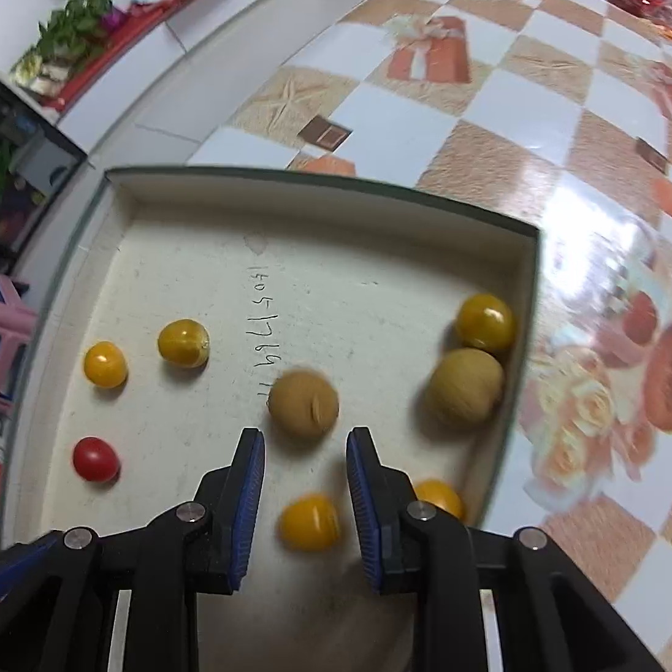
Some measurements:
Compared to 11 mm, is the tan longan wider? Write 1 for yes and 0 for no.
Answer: 1
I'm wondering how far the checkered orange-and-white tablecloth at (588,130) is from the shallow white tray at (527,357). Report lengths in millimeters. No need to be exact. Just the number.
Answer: 165
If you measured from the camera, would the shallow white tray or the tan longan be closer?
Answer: shallow white tray
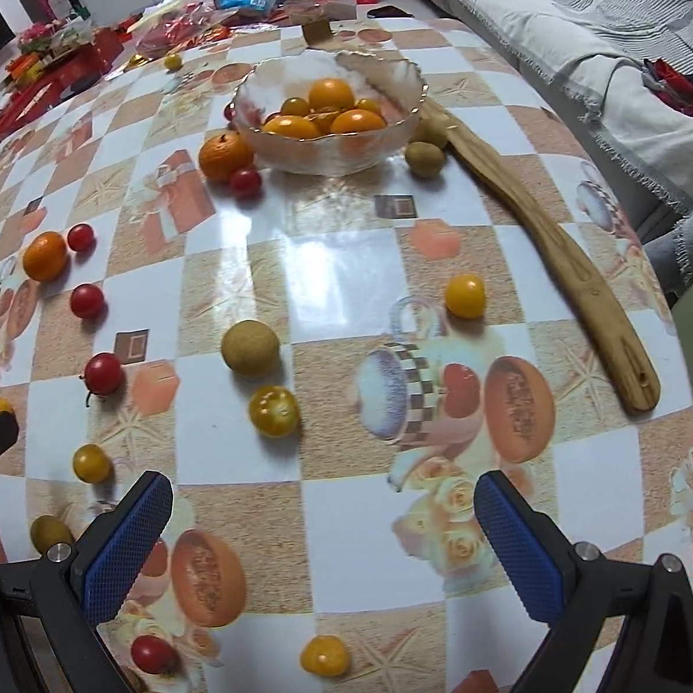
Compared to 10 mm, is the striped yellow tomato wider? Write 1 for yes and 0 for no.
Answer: 1
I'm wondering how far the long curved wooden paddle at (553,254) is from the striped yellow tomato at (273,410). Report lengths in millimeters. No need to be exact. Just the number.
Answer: 175
